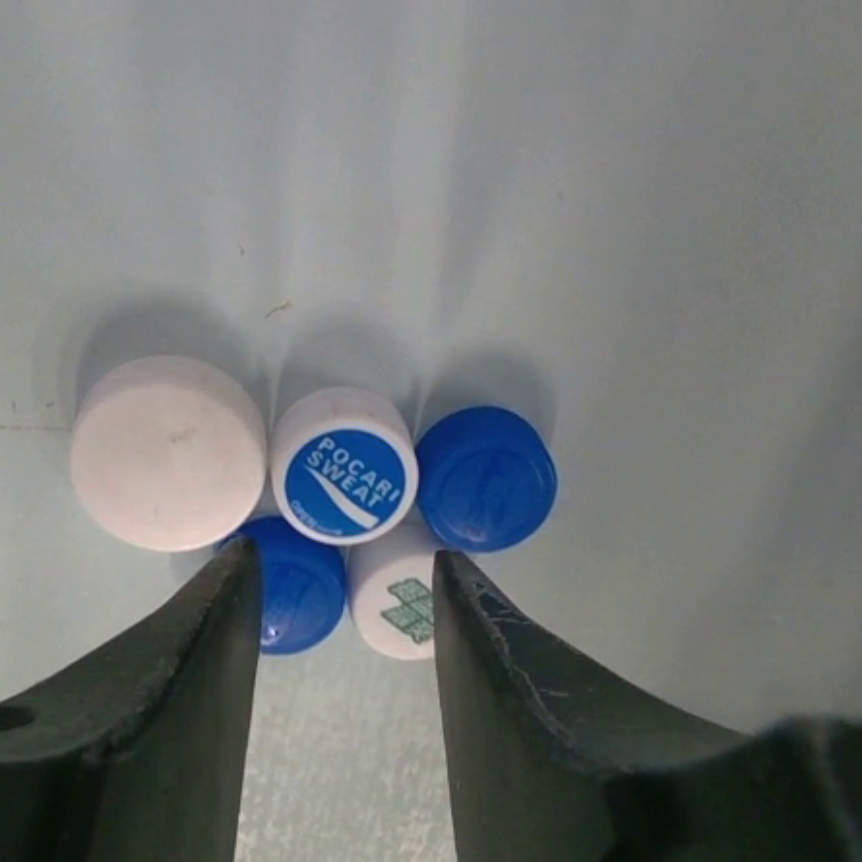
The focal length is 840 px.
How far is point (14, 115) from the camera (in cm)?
14.7
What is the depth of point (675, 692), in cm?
22.0
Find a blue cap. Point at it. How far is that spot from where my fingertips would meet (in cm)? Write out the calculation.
Where the fingertips would meet: at (339, 566), depth: about 14.9 cm
Blue cap: at (487, 494), depth: about 17.5 cm
Forward = object depth - fingertip depth = 17.5 - 14.9 = 2.6 cm
Right of the fingertips: about 3.1 cm
Down from the fingertips: about -1.2 cm
Straight-line distance = sqrt(forward^2 + right^2 + down^2) = sqrt(2.6^2 + 3.1^2 + (-1.2)^2) = 4.2 cm
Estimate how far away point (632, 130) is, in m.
0.16
